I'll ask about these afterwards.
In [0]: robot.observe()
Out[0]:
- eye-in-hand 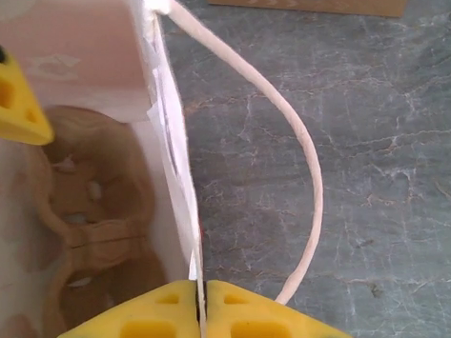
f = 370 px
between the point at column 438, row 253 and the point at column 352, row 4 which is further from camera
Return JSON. {"answer": "point at column 352, row 4"}
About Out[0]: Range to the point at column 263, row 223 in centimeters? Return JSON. {"answer_cm": 34.1}
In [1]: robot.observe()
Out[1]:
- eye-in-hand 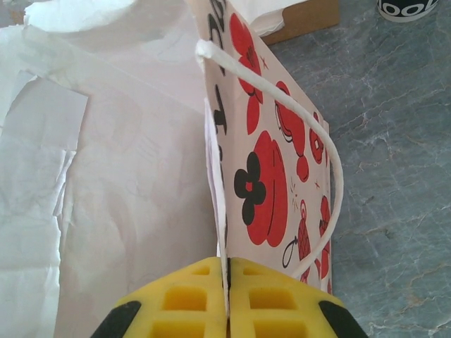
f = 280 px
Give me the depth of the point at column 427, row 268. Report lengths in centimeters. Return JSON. {"answer_cm": 26.0}
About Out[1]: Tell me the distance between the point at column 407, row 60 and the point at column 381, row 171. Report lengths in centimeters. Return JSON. {"answer_cm": 13.0}
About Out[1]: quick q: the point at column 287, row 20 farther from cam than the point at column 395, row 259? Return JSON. {"answer": true}
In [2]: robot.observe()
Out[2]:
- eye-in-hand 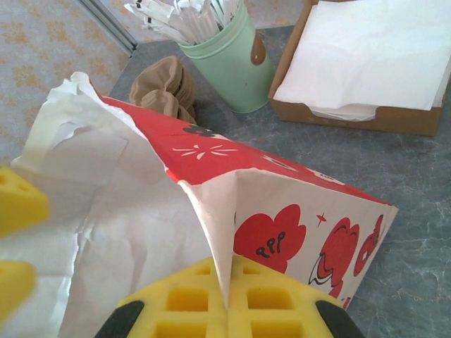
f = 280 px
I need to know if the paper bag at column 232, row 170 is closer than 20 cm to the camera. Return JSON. {"answer": true}
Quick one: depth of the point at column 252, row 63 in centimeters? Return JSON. {"answer_cm": 40.5}
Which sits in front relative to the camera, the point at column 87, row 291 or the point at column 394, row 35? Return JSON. {"answer": "point at column 87, row 291"}
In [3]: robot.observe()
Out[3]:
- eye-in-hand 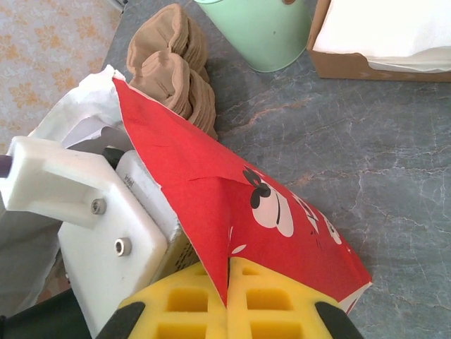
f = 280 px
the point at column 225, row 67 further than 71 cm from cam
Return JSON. {"answer": false}
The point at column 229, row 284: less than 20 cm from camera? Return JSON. {"answer": true}
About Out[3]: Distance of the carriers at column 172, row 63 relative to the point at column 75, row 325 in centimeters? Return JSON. {"answer_cm": 30.1}
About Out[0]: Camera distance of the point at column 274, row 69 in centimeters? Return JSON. {"answer_cm": 38.1}
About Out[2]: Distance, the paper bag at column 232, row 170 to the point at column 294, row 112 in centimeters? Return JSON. {"answer_cm": 33.3}
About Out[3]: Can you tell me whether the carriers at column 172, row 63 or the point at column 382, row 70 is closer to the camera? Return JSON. {"answer": "point at column 382, row 70"}
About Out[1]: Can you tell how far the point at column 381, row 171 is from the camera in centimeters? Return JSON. {"answer_cm": 29.3}
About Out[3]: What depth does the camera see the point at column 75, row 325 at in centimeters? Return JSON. {"answer_cm": 11.3}
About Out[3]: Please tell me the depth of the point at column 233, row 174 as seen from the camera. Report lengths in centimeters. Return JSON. {"answer_cm": 9.8}
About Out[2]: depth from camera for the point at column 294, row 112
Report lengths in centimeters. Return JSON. {"answer_cm": 39.7}
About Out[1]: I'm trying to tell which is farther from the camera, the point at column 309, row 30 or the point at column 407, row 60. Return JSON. {"answer": "point at column 309, row 30"}
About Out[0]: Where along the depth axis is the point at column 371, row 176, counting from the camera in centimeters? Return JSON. {"answer_cm": 33.3}
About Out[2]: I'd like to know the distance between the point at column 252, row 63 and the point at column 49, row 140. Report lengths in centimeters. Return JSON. {"answer_cm": 31.9}
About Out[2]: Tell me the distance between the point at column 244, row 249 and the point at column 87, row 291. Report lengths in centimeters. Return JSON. {"answer_cm": 15.0}
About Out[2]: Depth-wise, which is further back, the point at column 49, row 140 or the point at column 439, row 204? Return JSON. {"answer": "point at column 439, row 204"}
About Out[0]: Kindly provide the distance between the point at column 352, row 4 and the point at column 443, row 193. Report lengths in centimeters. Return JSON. {"answer_cm": 19.4}
